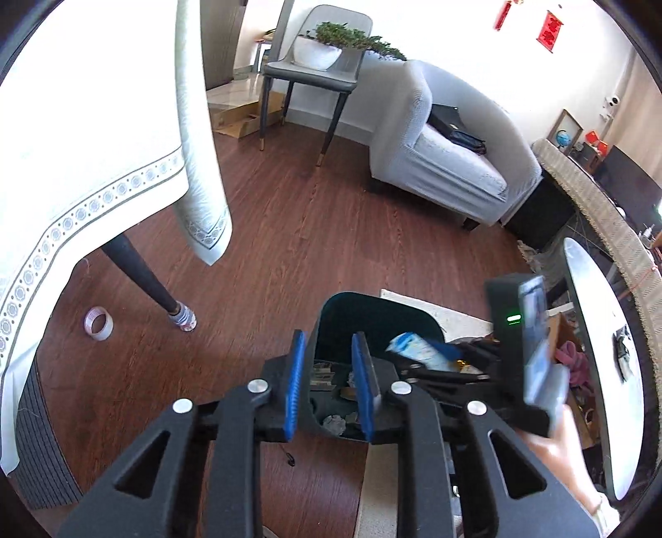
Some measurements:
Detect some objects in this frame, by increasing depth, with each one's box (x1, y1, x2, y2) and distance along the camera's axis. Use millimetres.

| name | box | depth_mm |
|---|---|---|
| dark green trash bin | [299, 292, 444, 440] | 436 |
| gray armchair | [370, 60, 541, 225] | 848 |
| gray chair | [260, 5, 372, 166] | 853 |
| black bag | [427, 104, 487, 155] | 945 |
| cardboard box | [209, 91, 285, 139] | 1196 |

